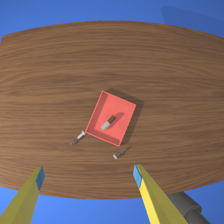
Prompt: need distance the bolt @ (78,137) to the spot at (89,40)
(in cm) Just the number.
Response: 31.5

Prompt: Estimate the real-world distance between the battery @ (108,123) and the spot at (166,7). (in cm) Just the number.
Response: 190.4

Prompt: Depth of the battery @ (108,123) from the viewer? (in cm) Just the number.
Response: 42.0

